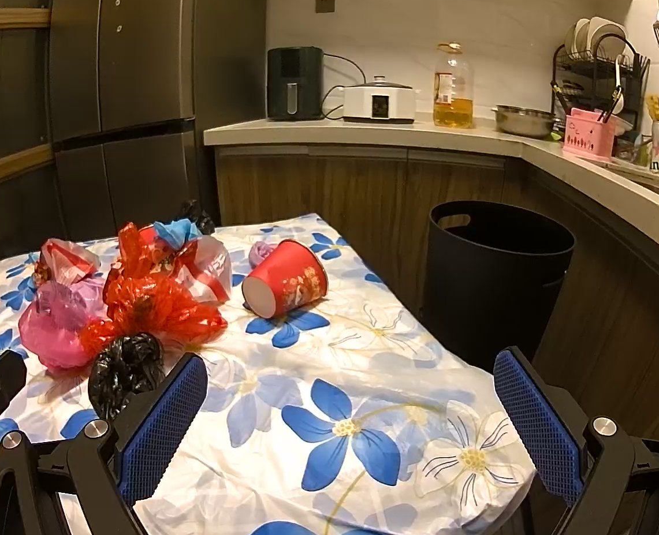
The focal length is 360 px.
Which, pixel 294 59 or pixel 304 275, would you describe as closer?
pixel 304 275

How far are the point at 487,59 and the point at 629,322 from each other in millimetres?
1318

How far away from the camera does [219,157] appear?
1.072m

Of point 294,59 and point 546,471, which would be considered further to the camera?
point 294,59

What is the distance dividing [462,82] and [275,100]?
28.17 inches

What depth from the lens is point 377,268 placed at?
3.751 feet

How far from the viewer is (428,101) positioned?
135.2 centimetres

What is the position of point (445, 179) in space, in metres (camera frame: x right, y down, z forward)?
(0.338, -0.260, 0.974)

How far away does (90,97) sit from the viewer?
0.903 metres

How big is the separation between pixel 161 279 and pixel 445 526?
0.322m

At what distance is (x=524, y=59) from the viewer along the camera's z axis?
1176mm

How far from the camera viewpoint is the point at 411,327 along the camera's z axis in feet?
1.280

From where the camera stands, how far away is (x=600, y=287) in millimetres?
485

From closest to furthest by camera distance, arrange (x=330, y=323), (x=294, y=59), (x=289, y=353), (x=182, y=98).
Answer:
1. (x=289, y=353)
2. (x=330, y=323)
3. (x=182, y=98)
4. (x=294, y=59)

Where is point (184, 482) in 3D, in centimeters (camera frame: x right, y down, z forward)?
(-11.2, 16.2, 21.4)

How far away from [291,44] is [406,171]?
2.940 feet

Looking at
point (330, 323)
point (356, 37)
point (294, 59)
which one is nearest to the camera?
point (330, 323)

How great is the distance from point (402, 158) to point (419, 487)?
0.907 meters

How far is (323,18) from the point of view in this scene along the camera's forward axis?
4.168 feet

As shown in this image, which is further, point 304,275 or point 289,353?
point 304,275

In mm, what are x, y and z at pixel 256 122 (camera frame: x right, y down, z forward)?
(-296, -572, 1289)

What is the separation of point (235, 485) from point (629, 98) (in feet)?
4.951

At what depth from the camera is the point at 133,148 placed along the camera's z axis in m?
0.960
